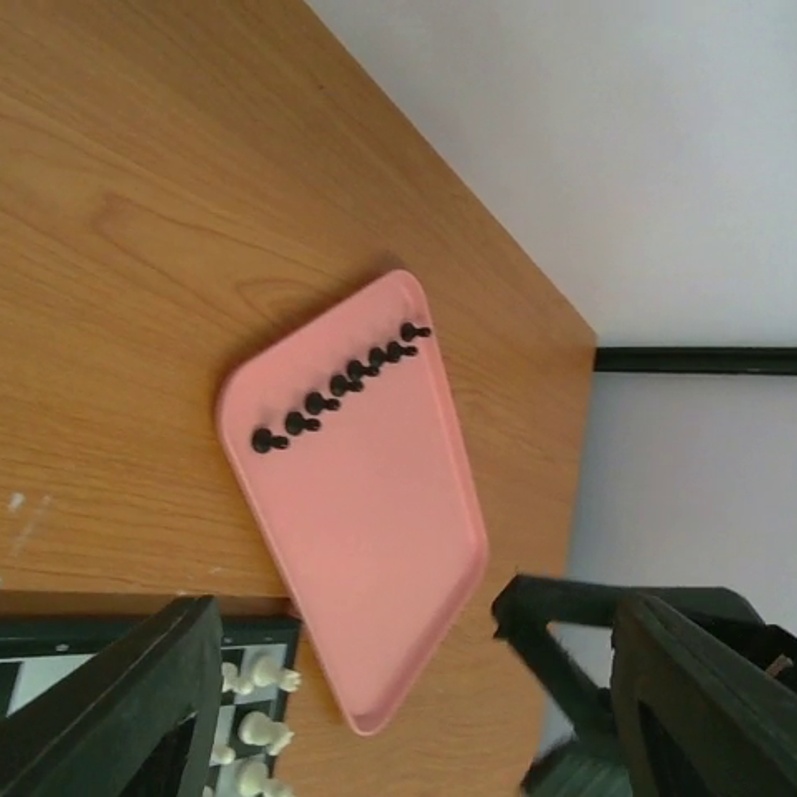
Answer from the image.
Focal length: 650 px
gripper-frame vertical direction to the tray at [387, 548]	down
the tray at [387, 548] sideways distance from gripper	24 millimetres to the left
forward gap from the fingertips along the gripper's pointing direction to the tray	345 millimetres
